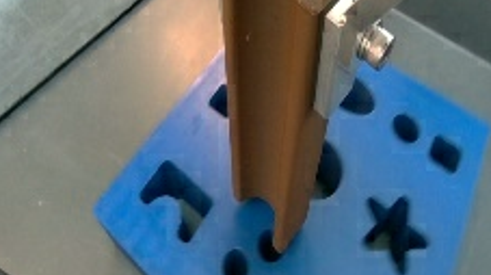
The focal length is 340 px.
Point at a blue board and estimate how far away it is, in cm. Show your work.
Position in the image: (401, 169)
Opposite edges: (120, 176), (454, 265)
Apparent size = sqrt((454 - 120)**2 + (265 - 176)**2) = 346 px
True size ~ 24.6 cm
Distance = focal length * true size / apparent size = 340 * 24.6 / 346 = 24.2 cm
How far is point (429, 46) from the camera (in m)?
0.392
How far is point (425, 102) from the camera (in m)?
0.290
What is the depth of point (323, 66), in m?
0.115
